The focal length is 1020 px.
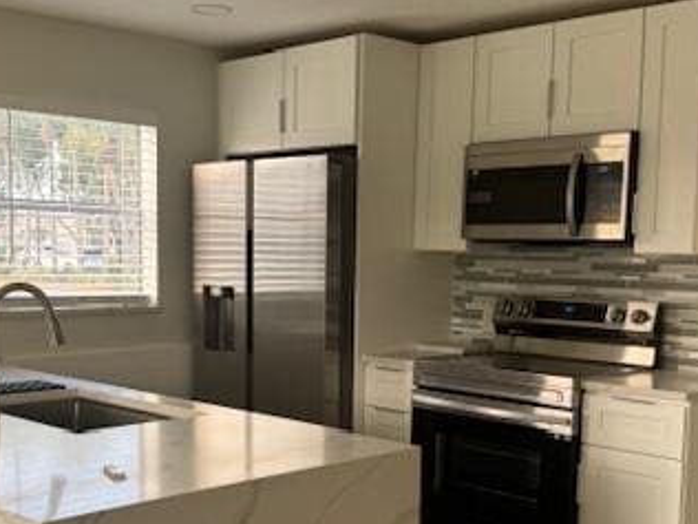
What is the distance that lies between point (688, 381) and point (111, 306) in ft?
7.97

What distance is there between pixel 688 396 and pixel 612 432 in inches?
12.2

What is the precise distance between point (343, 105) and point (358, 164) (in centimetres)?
27

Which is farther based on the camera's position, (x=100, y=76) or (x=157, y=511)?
(x=100, y=76)

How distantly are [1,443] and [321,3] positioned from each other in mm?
2315

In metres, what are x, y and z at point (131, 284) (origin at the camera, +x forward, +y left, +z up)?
(4.65, 1.00, -0.10)

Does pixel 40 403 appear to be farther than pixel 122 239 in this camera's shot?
No

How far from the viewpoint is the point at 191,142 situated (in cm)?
485

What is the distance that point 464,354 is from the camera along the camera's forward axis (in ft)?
14.3

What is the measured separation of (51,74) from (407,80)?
1.53 m

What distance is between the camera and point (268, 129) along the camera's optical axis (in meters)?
4.71

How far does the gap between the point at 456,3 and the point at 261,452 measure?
2.32 metres

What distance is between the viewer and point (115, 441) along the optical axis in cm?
245

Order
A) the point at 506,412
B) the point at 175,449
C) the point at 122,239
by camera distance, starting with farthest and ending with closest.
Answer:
the point at 122,239 > the point at 506,412 > the point at 175,449

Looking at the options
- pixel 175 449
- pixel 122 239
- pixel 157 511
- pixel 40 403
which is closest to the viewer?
pixel 157 511

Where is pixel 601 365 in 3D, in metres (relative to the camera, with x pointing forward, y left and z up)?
(4.18, -1.02, -0.42)

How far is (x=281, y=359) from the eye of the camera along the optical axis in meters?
4.40

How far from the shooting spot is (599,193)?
3.92m

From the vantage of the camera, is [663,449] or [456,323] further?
[456,323]

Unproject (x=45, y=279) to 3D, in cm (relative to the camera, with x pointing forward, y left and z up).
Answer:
(435, 131, -8)

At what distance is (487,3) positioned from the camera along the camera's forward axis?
13.3ft

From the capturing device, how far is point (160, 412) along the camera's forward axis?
294cm

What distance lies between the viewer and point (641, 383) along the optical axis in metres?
3.66
